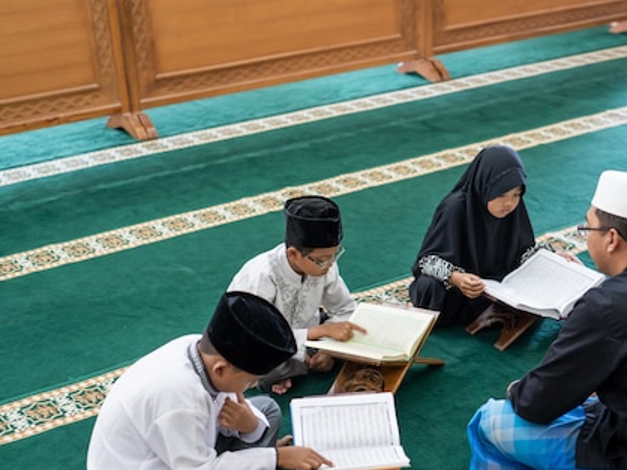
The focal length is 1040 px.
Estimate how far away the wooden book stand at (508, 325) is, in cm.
355.1
